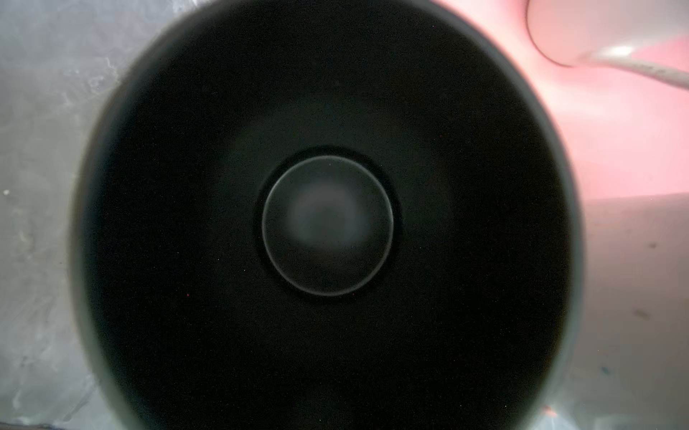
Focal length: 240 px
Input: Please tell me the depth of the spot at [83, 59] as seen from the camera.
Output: 0.132 metres.
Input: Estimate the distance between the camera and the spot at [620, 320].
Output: 0.138 metres.
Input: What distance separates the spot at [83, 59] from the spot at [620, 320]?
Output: 0.331 metres.
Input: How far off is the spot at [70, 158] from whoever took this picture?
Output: 0.131 metres.
